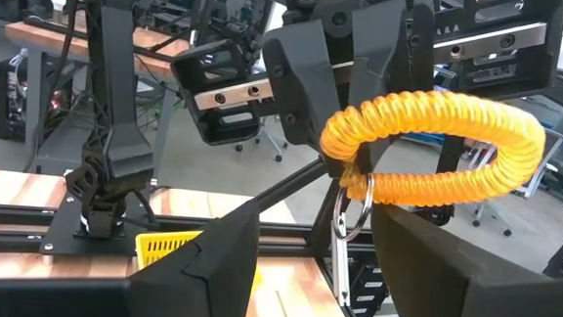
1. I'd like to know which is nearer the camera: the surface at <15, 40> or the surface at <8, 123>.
surface at <15, 40>
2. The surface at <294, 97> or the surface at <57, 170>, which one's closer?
surface at <294, 97>
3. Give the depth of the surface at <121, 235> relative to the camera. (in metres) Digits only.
0.47
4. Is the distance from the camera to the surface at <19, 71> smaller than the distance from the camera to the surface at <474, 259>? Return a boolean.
false
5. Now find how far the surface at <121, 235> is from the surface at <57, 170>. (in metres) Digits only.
1.71
